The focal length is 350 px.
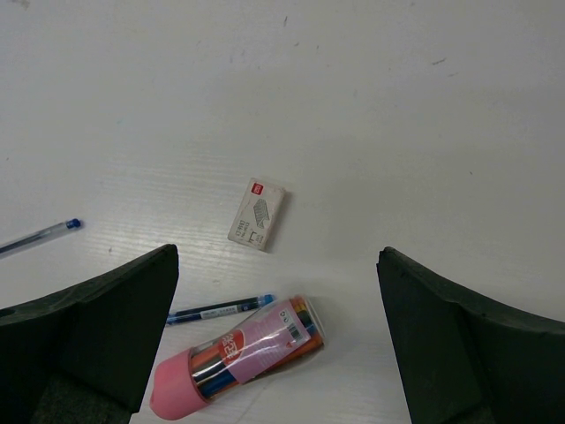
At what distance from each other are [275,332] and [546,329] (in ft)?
0.61

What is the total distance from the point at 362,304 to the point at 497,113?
0.20 metres

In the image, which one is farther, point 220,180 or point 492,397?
point 220,180

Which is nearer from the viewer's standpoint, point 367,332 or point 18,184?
point 367,332

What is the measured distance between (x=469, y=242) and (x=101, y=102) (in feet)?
1.16

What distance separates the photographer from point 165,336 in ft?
0.92

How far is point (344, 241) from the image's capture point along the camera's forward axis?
0.28 meters

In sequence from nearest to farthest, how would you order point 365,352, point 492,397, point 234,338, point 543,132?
point 492,397
point 234,338
point 365,352
point 543,132

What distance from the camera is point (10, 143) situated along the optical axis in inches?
12.85

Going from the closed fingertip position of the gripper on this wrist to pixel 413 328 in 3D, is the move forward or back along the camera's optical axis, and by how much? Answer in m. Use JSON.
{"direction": "back", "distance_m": 0.043}

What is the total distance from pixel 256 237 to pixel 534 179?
232 millimetres

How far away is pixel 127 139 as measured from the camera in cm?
31.7

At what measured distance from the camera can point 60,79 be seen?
0.34 meters

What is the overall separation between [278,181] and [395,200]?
9.9 cm

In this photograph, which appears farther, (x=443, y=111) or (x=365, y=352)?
(x=443, y=111)

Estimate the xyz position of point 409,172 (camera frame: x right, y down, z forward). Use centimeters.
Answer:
(10.0, -3.1, 29.1)

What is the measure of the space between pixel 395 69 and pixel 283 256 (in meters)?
0.19

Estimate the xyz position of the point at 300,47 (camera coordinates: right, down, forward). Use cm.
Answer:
(1.0, -15.1, 32.2)

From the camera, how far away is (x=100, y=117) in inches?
12.77

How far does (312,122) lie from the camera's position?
30.6 centimetres

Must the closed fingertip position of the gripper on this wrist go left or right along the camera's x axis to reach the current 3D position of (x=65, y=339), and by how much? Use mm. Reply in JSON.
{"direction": "left", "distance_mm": 44}

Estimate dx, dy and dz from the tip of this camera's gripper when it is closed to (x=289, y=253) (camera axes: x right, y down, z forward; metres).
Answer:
(0.005, 0.017, 0.137)

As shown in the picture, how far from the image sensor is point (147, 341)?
0.12m

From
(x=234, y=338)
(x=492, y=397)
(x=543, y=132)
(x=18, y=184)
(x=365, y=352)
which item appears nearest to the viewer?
(x=492, y=397)

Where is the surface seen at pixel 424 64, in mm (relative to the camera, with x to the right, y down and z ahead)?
(120, -130, 308)

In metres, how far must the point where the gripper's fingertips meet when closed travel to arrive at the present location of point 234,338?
0.12

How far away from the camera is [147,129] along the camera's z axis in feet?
1.04
